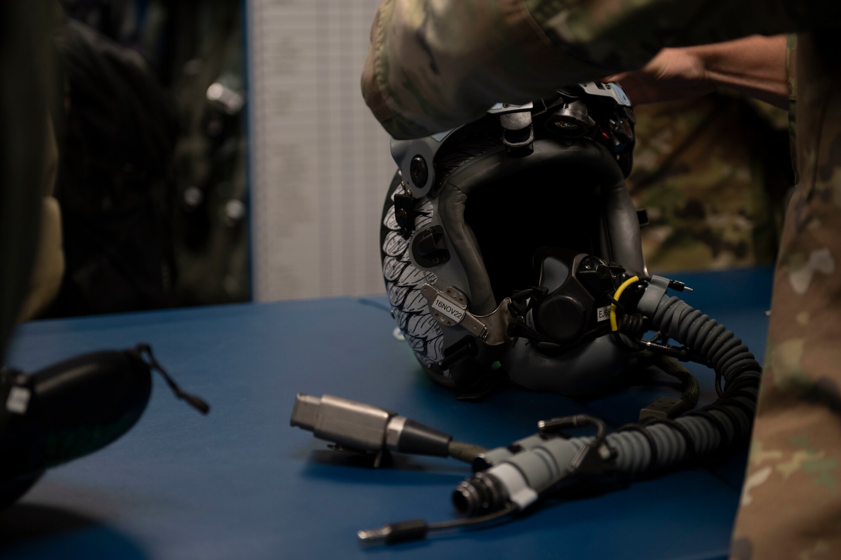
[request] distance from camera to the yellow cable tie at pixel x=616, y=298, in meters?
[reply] 1.069 meters
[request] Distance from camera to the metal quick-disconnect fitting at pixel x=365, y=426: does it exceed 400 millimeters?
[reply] Yes
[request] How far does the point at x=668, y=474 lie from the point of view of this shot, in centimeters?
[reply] 95.7 centimeters
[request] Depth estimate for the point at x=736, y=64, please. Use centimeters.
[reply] 132.9 centimeters
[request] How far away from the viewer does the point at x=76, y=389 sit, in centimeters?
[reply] 82.4 centimeters
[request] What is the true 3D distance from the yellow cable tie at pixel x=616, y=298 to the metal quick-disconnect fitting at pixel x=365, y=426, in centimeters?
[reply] 27.5 centimeters
